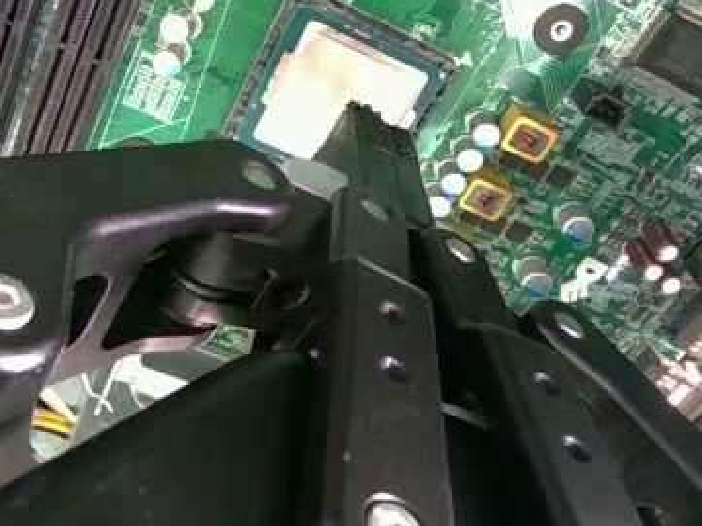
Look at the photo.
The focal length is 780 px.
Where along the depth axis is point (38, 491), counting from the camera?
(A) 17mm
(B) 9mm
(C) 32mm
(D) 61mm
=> (D)
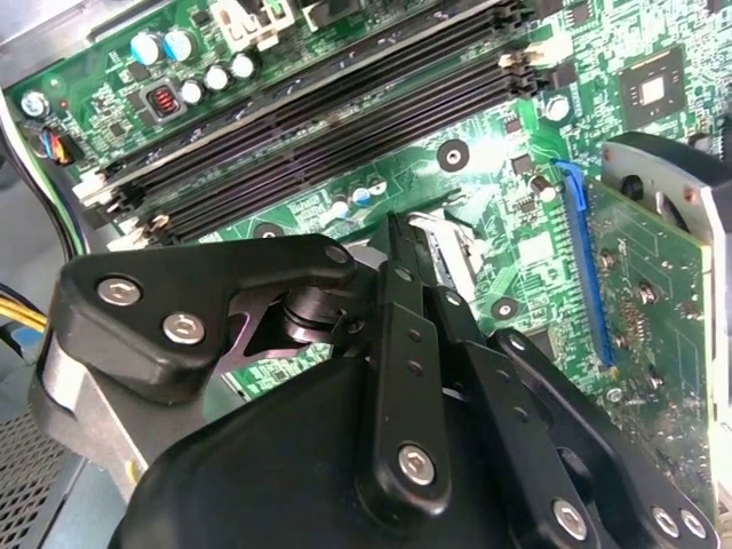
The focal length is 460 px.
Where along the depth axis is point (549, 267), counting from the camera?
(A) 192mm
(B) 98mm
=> (A)
